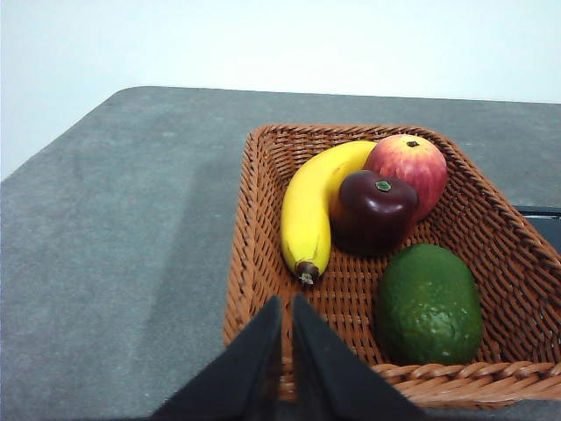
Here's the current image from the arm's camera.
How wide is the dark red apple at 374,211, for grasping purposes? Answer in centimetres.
Approx. 5.7 centimetres.
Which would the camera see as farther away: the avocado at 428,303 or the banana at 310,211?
The banana.
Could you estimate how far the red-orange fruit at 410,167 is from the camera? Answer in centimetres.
Approx. 31.0 centimetres.
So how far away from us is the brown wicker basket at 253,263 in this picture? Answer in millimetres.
Approx. 227 millimetres.
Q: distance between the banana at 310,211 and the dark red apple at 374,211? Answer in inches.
Approx. 1.8 inches.
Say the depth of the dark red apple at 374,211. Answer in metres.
Approx. 0.272 metres.
